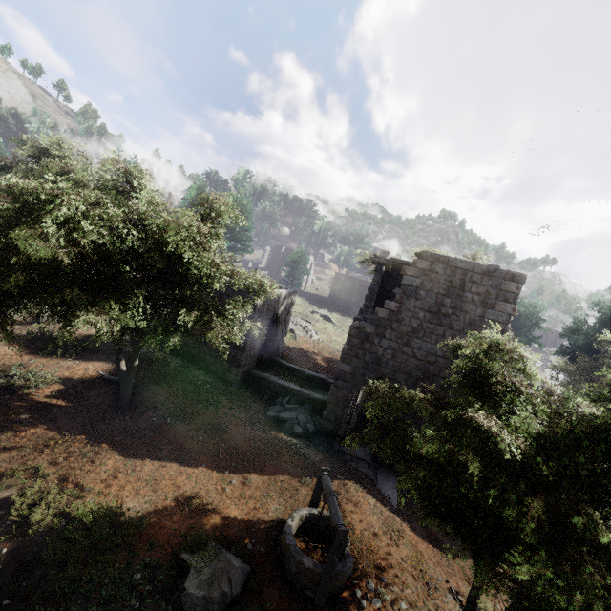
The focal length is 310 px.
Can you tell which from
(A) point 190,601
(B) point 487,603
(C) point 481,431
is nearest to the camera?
(C) point 481,431

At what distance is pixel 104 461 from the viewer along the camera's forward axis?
8875mm

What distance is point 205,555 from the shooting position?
7.12 m

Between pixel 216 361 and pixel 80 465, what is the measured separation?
780 centimetres

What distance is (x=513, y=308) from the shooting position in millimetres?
12086

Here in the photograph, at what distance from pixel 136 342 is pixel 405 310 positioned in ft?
34.9

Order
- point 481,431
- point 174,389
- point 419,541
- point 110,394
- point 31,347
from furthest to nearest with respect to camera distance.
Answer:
point 31,347, point 174,389, point 110,394, point 419,541, point 481,431

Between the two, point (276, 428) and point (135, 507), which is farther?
point (276, 428)

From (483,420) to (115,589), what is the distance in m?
8.22

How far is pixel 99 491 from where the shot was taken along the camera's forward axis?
809cm

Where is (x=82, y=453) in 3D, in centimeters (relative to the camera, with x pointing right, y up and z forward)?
(-657, -438, 901)

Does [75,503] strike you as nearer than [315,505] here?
Yes

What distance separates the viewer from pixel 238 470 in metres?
10.4

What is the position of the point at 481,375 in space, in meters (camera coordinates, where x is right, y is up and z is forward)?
(3.99, -1.59, 6.92)

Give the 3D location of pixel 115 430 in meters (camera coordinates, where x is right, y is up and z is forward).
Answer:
(-6.29, -4.12, 10.09)

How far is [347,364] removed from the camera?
14070 mm

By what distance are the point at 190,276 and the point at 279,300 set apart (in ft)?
28.4

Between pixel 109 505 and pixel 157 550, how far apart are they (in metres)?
1.69

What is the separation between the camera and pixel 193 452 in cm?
1030

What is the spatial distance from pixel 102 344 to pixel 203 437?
8.99m

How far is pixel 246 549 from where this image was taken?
26.1ft

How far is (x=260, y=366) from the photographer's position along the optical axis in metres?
19.1

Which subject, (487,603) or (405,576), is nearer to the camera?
(405,576)
